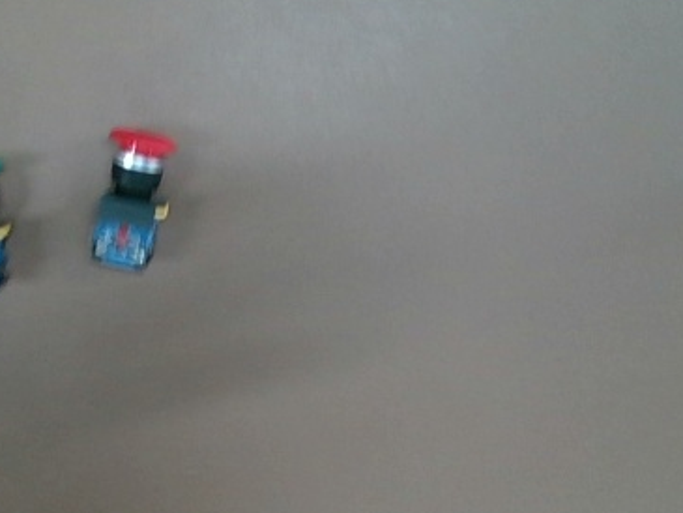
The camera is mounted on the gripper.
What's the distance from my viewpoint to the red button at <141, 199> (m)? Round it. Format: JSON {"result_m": 0.43}
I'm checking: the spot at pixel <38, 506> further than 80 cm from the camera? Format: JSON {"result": false}
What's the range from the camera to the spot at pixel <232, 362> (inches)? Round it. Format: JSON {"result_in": 19}
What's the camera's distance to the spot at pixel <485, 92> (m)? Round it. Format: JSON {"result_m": 0.46}
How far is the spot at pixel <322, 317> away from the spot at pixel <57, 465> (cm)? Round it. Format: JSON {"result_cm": 21}
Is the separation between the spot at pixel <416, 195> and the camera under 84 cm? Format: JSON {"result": true}
